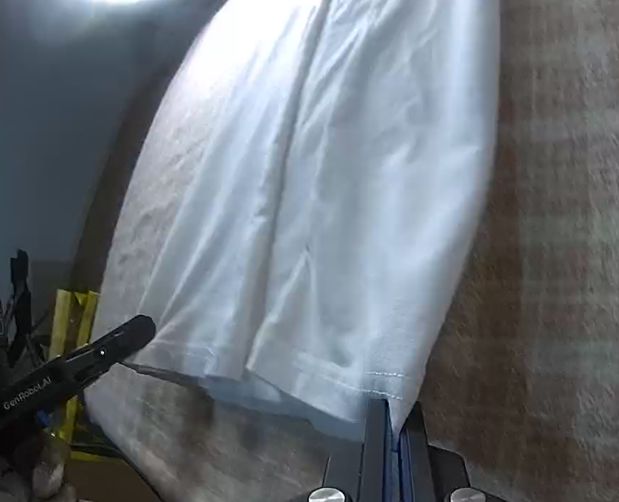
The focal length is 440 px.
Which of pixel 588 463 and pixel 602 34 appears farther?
pixel 602 34

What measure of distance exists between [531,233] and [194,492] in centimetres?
24.4

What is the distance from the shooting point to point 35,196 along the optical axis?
2.148 metres

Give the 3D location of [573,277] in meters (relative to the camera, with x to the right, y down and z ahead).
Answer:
(0.079, 0.007, 0.116)

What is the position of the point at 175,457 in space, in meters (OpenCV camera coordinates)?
(-0.099, 0.139, 0.275)

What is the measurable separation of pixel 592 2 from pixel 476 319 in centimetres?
14.4

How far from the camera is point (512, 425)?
115mm

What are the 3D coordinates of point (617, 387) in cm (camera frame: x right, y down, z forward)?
(8.3, 3.6, 9.5)

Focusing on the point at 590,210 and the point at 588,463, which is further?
the point at 590,210

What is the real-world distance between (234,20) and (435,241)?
0.469 meters

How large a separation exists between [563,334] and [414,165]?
87mm

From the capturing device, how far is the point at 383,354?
0.450 feet

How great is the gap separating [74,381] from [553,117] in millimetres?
290

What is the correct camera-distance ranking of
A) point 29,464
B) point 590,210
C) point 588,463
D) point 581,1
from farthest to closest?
point 29,464 > point 581,1 > point 590,210 > point 588,463

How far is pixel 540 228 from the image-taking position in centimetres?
12.9

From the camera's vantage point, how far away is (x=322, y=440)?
175 mm

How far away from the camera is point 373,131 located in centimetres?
19.7

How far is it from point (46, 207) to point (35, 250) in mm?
252

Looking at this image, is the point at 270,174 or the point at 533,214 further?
the point at 270,174

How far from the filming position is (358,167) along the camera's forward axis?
194 millimetres

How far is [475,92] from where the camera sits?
15.4 centimetres

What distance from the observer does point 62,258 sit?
2.314 meters

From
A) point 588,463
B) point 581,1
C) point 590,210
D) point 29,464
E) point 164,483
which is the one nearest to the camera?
point 588,463
